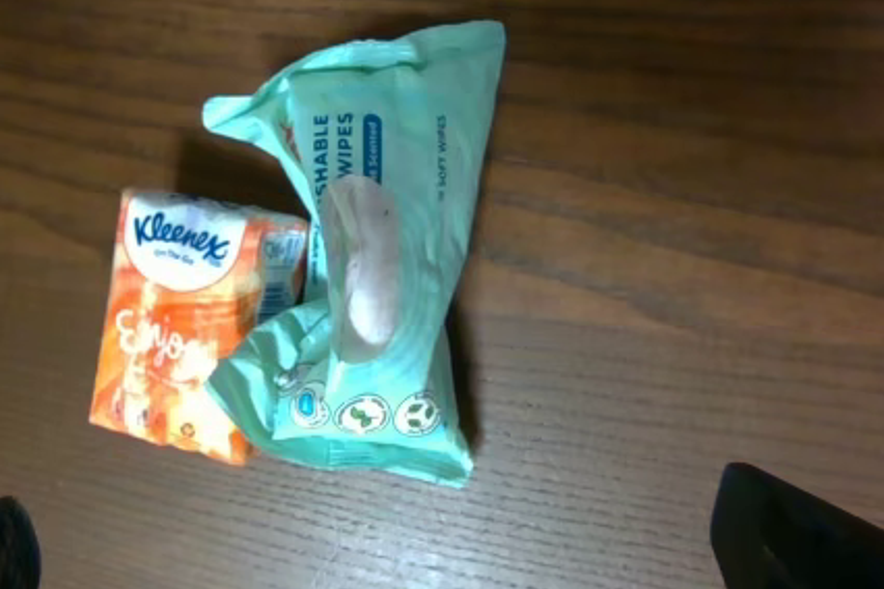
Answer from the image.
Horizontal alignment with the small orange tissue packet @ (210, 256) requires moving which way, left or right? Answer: left
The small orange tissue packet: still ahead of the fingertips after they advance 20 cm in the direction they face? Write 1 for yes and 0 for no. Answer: 0
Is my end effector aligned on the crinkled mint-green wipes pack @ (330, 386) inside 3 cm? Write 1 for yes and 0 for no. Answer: 1
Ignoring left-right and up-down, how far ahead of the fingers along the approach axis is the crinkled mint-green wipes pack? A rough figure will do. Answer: 7 cm
